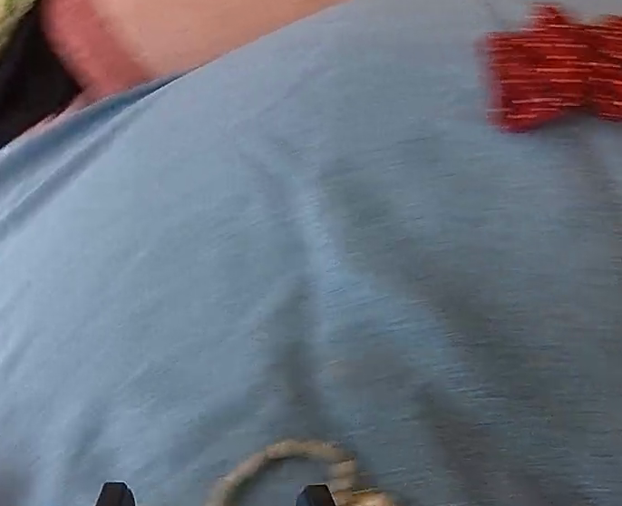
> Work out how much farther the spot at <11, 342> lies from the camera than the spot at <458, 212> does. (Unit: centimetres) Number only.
10.3
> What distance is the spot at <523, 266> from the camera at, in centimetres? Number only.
19.8
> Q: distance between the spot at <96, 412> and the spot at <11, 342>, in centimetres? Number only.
13.0
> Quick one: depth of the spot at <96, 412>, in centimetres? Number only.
25.0
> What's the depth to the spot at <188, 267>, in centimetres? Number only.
29.3
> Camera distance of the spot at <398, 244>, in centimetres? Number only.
23.4
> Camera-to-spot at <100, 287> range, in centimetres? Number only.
32.3
